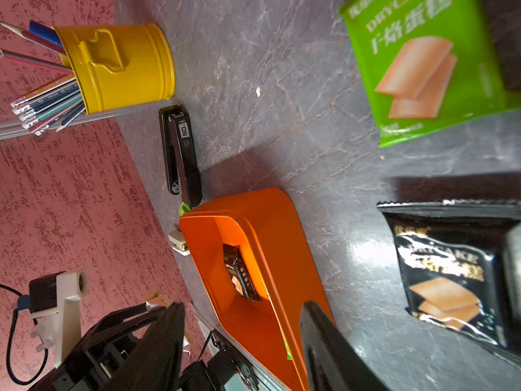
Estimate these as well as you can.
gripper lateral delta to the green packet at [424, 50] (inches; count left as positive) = -3.0
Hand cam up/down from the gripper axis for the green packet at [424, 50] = up
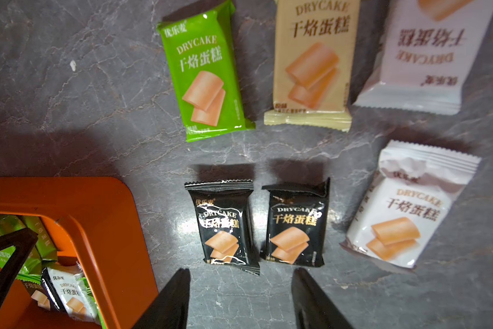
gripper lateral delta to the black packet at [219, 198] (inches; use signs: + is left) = 0.6
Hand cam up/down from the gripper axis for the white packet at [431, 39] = up
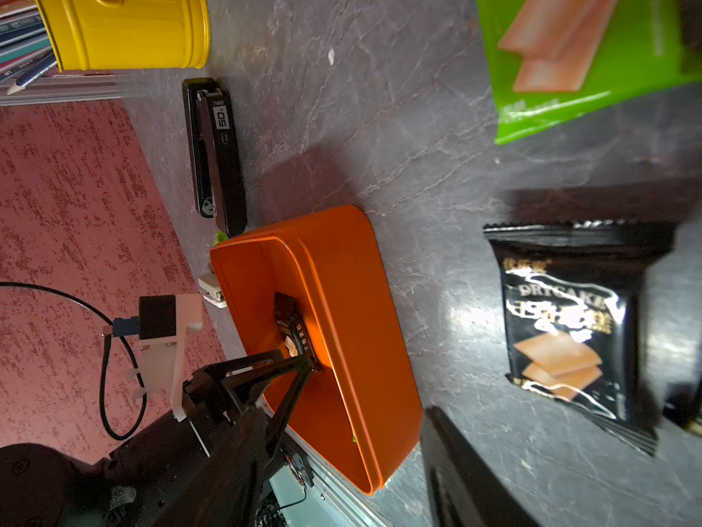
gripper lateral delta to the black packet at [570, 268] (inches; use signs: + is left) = -3.2
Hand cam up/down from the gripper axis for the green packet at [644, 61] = up
